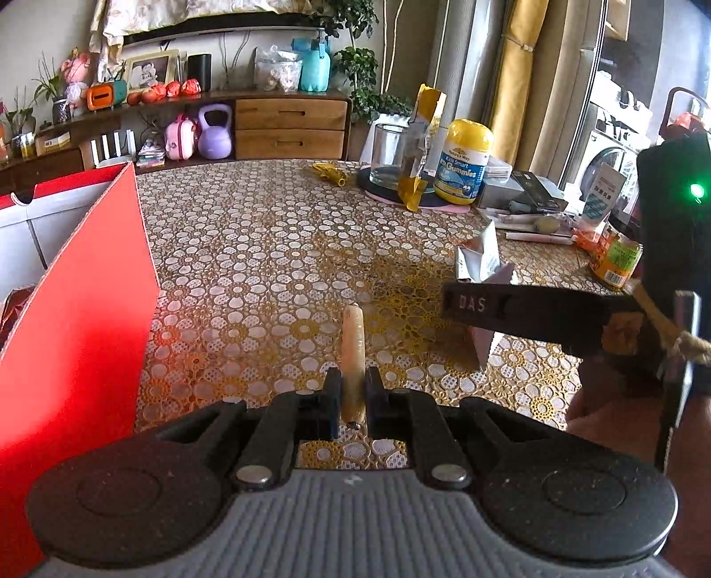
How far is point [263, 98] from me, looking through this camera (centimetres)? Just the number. 117.7
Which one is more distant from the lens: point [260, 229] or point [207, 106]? point [207, 106]
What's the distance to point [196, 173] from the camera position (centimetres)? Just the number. 41.0
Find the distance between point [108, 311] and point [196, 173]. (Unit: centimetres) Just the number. 35.0
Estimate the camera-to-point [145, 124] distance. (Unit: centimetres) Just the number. 125.5
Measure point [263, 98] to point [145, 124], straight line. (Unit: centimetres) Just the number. 66.2
